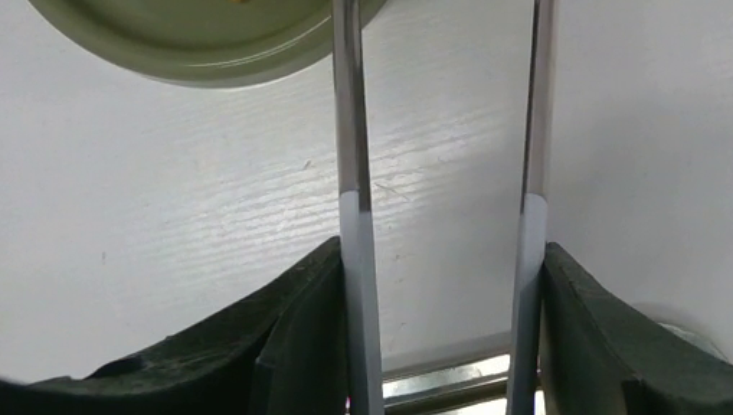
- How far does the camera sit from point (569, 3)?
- 8.9 in
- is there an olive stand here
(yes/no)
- yes
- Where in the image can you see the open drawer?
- The camera can't see the open drawer from here.
